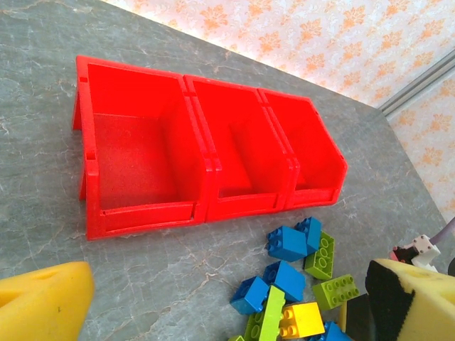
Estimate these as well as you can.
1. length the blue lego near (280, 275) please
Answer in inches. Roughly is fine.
about 2 inches
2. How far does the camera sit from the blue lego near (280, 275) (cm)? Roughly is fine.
about 32 centimeters
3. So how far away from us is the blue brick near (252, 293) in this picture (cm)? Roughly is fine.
about 29 centimeters
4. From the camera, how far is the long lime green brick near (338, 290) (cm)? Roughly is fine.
about 37 centimeters
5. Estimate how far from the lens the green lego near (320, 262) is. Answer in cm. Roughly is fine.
about 39 centimeters
